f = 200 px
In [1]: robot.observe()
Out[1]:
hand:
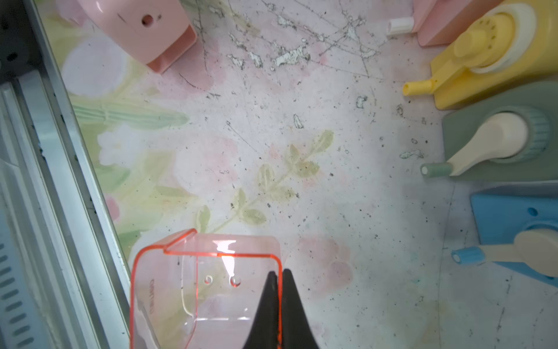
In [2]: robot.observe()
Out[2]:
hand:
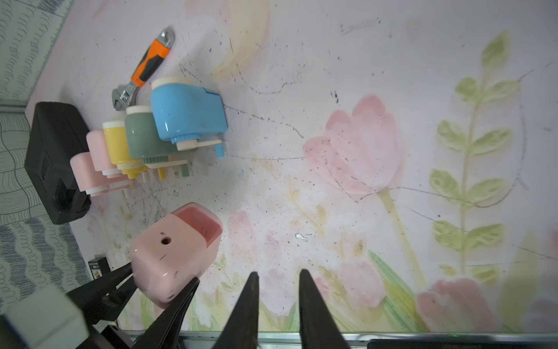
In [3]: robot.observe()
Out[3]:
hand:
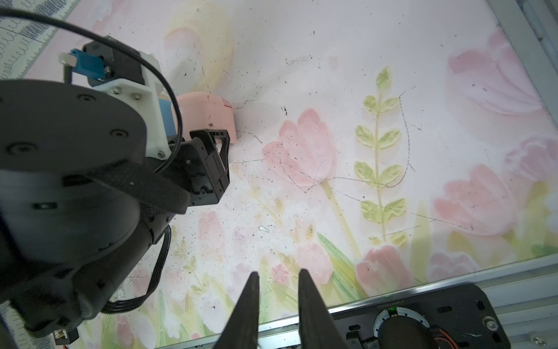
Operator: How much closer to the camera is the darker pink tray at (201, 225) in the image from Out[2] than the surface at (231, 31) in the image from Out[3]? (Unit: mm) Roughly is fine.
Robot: 95 mm
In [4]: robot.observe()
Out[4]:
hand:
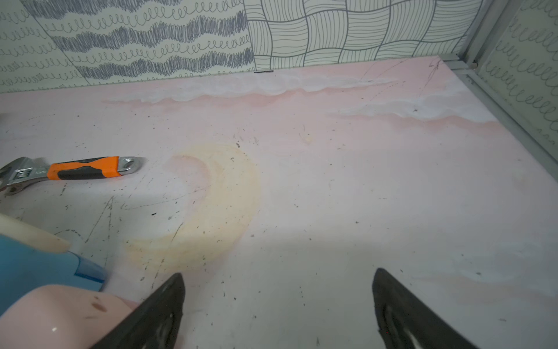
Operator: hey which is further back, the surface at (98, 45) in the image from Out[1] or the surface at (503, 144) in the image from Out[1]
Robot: the surface at (98, 45) in the image from Out[1]
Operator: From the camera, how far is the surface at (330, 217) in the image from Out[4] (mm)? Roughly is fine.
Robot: 179 mm
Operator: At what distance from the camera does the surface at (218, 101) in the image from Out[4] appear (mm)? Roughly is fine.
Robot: 326 mm
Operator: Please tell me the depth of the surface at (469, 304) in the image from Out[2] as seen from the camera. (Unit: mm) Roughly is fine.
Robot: 203 mm
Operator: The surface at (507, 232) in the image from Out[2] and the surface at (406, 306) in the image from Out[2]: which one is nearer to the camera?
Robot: the surface at (507, 232) in the image from Out[2]
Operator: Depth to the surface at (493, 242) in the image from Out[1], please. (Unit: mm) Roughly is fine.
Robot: 164 mm
